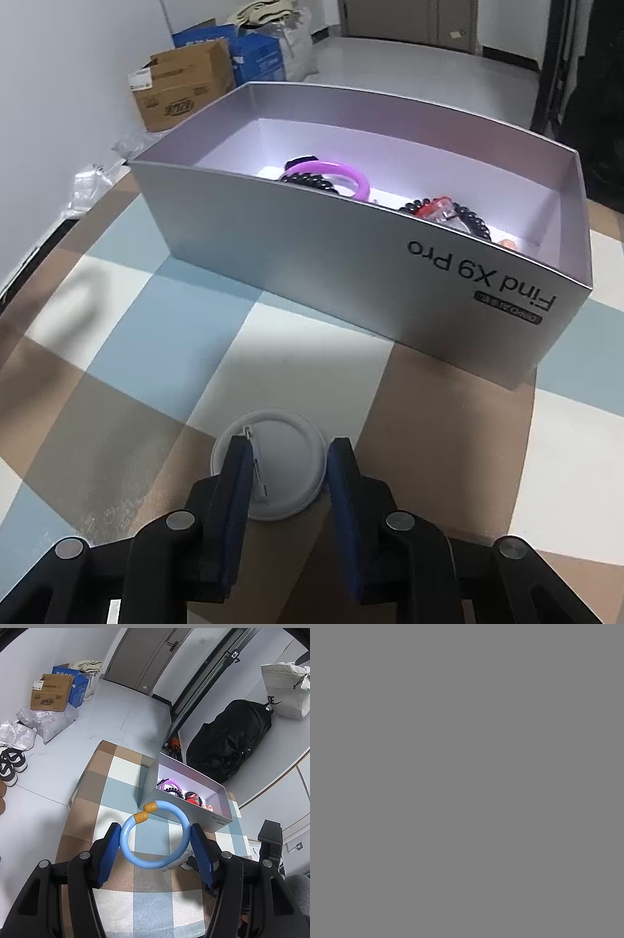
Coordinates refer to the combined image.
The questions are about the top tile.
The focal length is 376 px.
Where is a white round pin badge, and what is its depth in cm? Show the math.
Location: (274, 446)
Edges: (237, 418), (310, 505)
Apparent span = sqrt((310 - 237)^2 + (505 - 418)^2) = 114 px
Physical span: about 4.0 cm
Distance = focal length * physical span / apparent span = 376 * 4.0 / 114 = 13.2 cm
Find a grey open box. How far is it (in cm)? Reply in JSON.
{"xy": [342, 270], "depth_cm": 13.0}
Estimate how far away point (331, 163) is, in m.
0.189
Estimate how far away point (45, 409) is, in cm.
15.2
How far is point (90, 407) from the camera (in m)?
0.150
